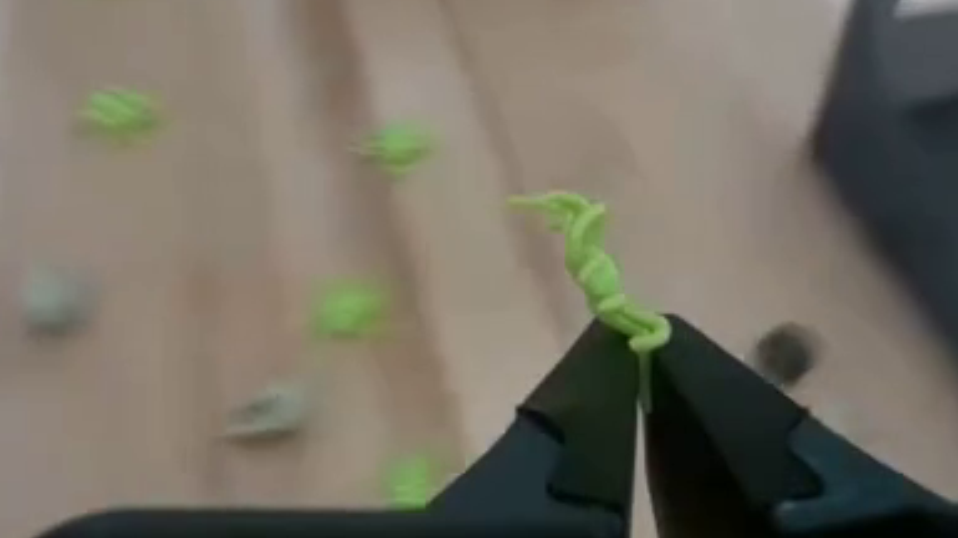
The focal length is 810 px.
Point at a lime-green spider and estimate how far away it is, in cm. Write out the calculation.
Position in the image: (399, 145)
Edge pixels: (377, 164), (424, 127)
Size in the image = sqrt((424 - 377)**2 + (164 - 127)**2) = 60 px
Physical size ~ 2.4 cm
Depth = focal length * physical size / size in the image = 810 * 2.4 / 60 = 32.4 cm
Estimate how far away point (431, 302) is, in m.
0.277
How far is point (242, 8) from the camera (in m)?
0.358
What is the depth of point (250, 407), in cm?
24.0
